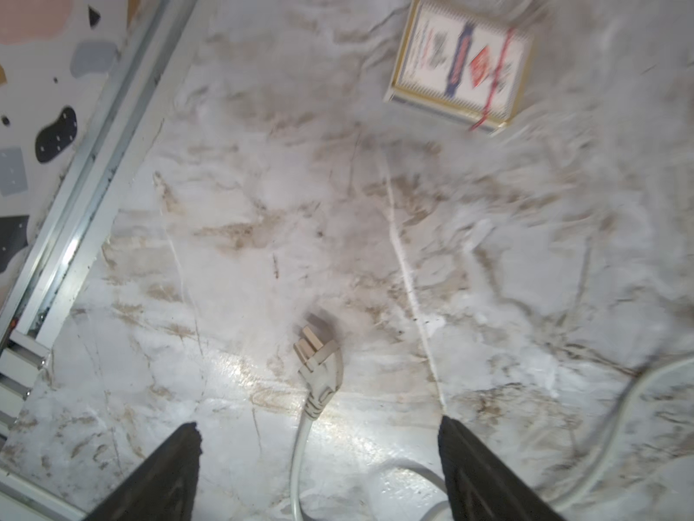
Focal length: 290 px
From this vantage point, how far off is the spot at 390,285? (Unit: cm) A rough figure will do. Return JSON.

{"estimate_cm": 24}

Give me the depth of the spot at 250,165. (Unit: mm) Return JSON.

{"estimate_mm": 224}

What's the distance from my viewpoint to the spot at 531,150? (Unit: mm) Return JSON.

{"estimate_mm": 246}

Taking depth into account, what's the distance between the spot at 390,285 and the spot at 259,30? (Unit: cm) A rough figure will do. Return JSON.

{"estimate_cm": 21}

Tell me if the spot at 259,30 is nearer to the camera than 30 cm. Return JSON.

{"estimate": true}

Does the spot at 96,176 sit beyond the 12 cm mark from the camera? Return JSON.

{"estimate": true}

